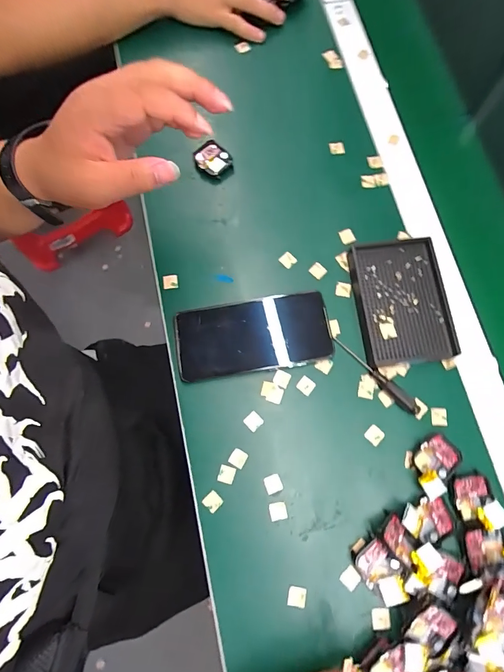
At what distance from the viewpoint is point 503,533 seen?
0.340 m

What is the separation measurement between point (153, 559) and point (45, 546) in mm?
196

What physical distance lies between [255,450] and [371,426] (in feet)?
0.401

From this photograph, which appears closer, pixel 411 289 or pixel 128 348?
pixel 411 289

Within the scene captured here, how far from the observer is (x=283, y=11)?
0.501 metres

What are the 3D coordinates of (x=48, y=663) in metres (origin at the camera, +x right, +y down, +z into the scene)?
(-0.194, 0.311, 0.346)

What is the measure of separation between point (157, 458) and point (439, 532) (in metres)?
0.331

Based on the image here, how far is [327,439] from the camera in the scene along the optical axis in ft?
1.222

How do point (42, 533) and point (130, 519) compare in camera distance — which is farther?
point (130, 519)

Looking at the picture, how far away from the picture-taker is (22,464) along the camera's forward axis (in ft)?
0.889

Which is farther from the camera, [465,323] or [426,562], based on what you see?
[465,323]

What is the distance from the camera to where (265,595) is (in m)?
0.341

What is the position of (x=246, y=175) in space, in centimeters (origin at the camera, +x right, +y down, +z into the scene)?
(-0.7, -19.9, 45.2)

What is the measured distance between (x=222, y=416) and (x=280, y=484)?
0.291ft

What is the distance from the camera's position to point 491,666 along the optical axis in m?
0.300

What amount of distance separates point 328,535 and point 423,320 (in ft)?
0.780

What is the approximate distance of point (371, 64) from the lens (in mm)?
492

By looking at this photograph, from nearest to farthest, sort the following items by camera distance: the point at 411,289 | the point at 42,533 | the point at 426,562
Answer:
the point at 42,533
the point at 426,562
the point at 411,289

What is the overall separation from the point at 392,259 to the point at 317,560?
31.9 centimetres

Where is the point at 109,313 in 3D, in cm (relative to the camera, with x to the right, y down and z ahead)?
(-44.4, -7.0, 113.9)

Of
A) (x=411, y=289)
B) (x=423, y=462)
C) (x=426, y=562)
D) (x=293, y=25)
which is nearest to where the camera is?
(x=426, y=562)

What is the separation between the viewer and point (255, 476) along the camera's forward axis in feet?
1.197

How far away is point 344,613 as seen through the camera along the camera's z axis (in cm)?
33.6
